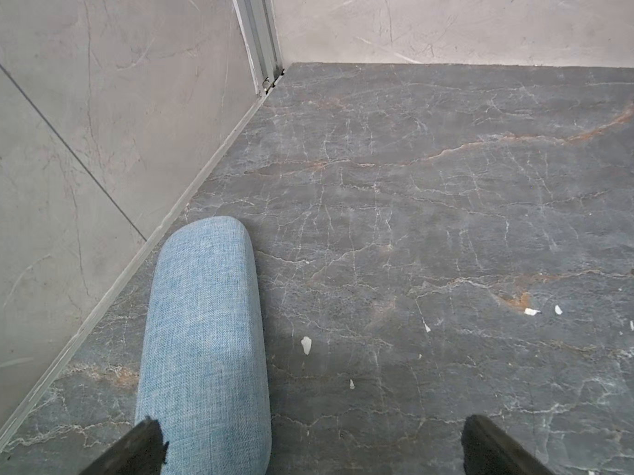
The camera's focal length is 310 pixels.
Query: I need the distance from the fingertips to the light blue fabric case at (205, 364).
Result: 76 mm.
